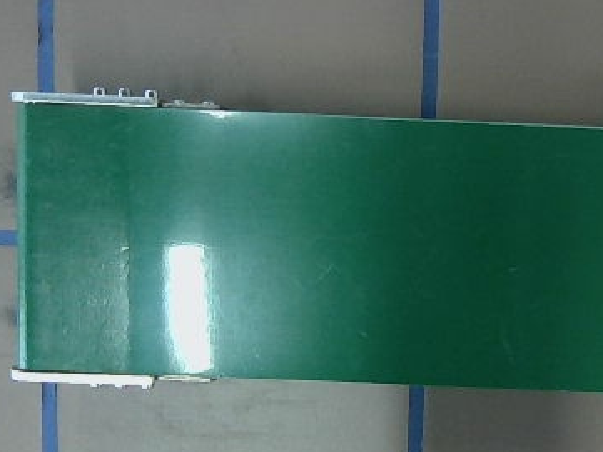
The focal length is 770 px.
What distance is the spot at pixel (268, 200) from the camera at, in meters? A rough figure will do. About 0.44 m
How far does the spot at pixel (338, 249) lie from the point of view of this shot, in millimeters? About 433 mm
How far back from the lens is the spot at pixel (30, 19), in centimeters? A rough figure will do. About 51 cm
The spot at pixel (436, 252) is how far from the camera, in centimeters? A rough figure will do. About 43 cm
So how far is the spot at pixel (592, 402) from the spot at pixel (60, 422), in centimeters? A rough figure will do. About 35 cm
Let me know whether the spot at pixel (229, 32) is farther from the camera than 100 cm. No
